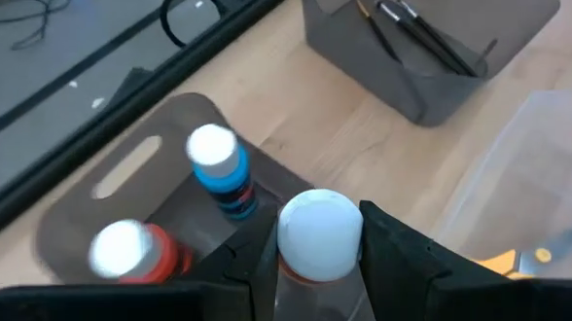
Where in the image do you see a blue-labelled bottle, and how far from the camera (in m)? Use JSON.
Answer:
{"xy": [219, 170], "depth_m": 0.185}

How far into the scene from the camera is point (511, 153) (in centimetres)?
28.9

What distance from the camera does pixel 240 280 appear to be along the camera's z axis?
5.9cm

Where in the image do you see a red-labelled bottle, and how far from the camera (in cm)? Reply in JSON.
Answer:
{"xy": [131, 253], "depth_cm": 15.3}

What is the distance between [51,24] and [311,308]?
2.002 m

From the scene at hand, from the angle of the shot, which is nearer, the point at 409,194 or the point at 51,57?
the point at 409,194

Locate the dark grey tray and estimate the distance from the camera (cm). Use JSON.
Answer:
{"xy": [88, 209], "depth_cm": 21.1}

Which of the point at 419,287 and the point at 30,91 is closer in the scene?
the point at 419,287

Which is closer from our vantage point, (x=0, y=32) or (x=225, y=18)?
(x=225, y=18)

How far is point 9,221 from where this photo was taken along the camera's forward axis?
0.264 metres

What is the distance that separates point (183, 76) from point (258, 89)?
3.15 inches

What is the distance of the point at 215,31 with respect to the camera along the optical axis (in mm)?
339

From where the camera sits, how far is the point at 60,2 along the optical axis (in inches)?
65.57

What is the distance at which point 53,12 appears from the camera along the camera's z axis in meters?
1.634

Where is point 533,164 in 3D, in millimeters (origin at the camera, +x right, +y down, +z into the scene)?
(225, 4, 283)

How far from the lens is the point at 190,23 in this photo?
1.571m

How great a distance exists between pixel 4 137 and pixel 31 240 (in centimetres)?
144.2

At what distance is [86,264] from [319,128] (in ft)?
0.705

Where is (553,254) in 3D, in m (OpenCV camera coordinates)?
(0.213, 0.075, 0.249)

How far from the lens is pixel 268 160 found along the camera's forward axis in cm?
22.7
